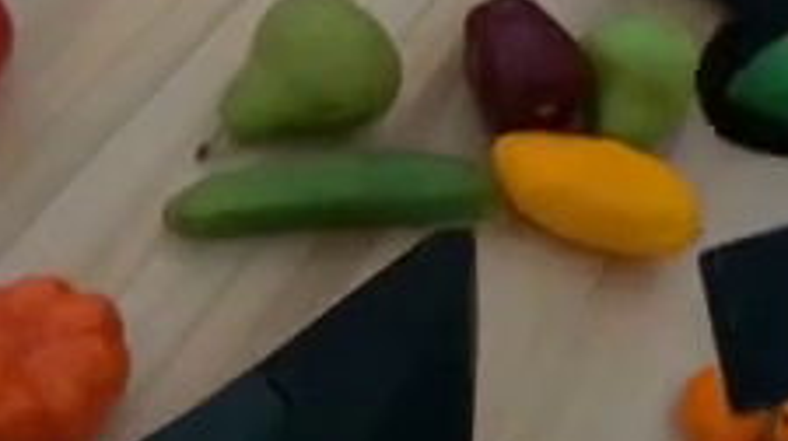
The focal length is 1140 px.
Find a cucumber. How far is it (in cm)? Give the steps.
Pixel: (355, 187)
Edge pixels: (168, 201), (489, 181)
Span in the image = √((489 - 168)² + (201 - 181)²) = 322 px
True span ≈ 16.2 cm
Depth = focal length × true span / span in the image = 1140 × 16.2 / 322 = 57.4 cm
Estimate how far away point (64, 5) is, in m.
0.621
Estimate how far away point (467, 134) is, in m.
0.654
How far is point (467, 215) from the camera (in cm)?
60.8
